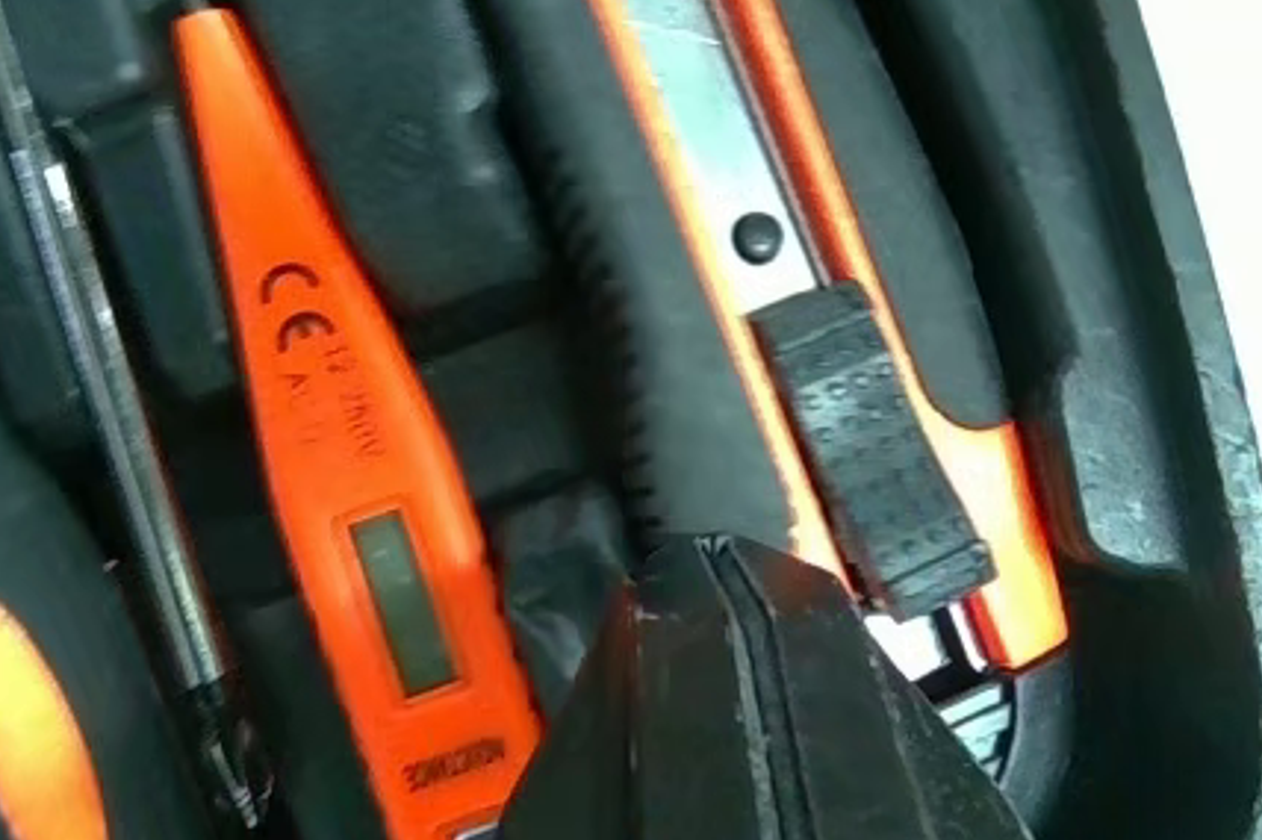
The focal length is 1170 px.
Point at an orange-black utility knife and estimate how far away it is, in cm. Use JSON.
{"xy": [785, 190], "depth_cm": 10.5}
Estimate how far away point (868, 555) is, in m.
0.10
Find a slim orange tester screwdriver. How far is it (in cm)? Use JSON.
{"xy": [346, 458], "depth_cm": 10.2}
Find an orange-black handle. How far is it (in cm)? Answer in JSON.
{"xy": [4, 694], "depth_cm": 10.4}
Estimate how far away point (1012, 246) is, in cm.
10.5
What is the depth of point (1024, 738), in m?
0.11
